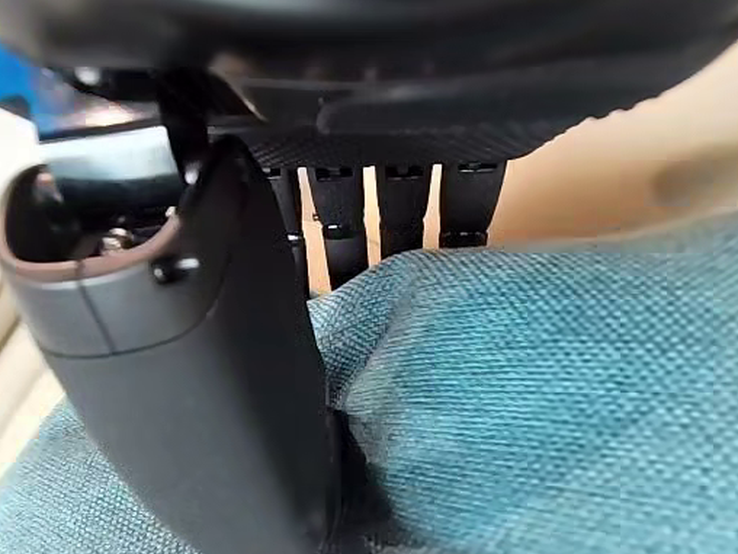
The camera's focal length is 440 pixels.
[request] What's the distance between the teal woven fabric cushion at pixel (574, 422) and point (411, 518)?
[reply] 3.0 cm.
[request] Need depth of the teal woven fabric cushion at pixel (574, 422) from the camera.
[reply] 6.8 cm.
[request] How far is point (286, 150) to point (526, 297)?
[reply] 5.1 cm.
